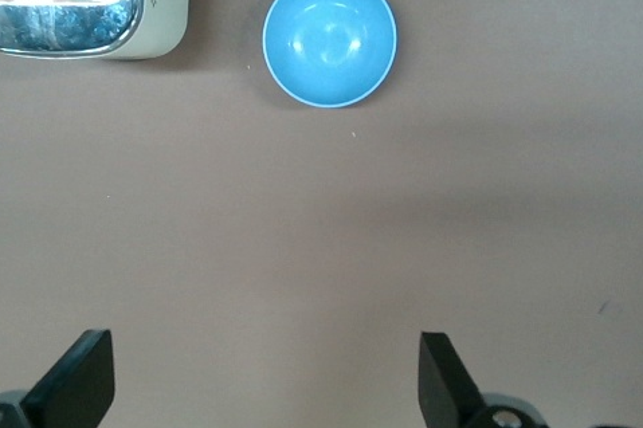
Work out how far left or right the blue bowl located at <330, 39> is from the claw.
Right: 1.7 inches
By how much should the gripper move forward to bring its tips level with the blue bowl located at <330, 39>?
~16.0 inches
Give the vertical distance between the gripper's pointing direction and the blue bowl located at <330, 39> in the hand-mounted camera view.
Up: 6.4 inches
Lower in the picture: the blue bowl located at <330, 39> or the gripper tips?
The gripper tips
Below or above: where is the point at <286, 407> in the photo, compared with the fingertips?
Below
